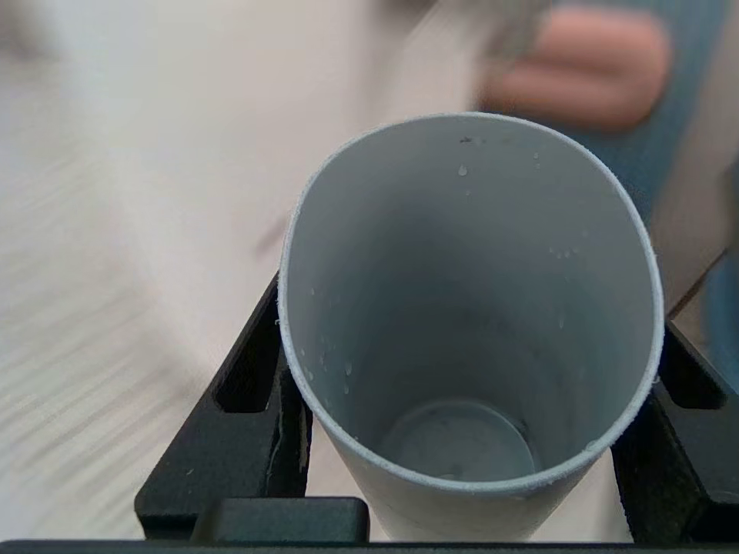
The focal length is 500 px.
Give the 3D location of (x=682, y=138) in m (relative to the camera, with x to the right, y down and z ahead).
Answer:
(0.697, -0.309, 1.078)

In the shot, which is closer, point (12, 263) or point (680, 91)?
point (12, 263)

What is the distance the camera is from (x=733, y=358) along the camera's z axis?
771 mm

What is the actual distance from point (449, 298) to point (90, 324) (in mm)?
345

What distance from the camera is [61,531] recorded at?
0.268 meters

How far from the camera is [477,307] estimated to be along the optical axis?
0.478 feet

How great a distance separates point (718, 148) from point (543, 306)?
3.991 ft

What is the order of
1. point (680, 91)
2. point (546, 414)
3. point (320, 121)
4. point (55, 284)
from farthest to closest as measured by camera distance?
point (680, 91) → point (55, 284) → point (320, 121) → point (546, 414)

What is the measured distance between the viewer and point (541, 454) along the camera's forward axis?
15.0cm

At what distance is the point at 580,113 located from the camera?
1000 mm

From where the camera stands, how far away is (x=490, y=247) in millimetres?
127

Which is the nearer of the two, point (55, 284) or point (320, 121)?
point (320, 121)

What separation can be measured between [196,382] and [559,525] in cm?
24.2

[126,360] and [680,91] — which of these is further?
[680,91]

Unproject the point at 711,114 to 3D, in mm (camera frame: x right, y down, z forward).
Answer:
(732, -349, 1030)

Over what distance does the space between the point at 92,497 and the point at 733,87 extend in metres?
1.255

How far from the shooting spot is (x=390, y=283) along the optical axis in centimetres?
13.6

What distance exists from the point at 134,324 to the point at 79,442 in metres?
0.102

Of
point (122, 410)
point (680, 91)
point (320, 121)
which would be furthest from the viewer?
point (680, 91)

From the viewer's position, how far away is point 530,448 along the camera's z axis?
160mm

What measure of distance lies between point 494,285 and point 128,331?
13.14 inches

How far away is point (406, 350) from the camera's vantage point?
0.159 metres

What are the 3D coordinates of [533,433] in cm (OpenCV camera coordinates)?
(5.3, 5.0, 15.7)
